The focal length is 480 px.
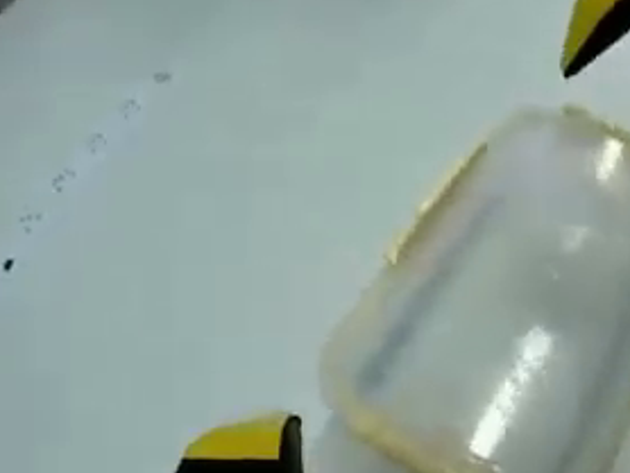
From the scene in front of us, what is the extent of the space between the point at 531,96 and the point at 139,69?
360 millimetres

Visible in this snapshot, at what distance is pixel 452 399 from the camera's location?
0.218 metres

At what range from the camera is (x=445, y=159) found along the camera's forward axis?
297mm

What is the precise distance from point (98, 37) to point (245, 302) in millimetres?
412

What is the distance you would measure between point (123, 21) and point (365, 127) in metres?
0.370

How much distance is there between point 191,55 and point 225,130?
0.400 feet

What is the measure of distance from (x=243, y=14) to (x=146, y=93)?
12.8 cm

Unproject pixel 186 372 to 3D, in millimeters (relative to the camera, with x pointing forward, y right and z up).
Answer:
(257, -76, -74)

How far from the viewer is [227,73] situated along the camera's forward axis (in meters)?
0.394

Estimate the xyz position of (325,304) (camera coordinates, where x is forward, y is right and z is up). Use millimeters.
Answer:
(261, 5, -37)

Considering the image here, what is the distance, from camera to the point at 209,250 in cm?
29.7

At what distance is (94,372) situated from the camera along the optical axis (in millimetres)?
269

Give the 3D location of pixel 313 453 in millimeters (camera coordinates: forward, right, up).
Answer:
(220, -7, -105)

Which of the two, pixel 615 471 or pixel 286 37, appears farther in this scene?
pixel 286 37

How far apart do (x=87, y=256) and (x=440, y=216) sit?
0.246 meters

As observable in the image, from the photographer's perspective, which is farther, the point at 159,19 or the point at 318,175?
the point at 159,19

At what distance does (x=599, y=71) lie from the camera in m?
0.315

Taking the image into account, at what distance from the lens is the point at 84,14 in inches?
21.66

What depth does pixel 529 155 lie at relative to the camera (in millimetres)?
285

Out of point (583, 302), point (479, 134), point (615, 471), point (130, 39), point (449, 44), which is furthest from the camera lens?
point (130, 39)

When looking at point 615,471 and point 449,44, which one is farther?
point 449,44

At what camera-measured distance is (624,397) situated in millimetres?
193

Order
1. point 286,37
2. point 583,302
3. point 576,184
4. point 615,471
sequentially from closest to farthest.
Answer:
point 615,471
point 583,302
point 576,184
point 286,37
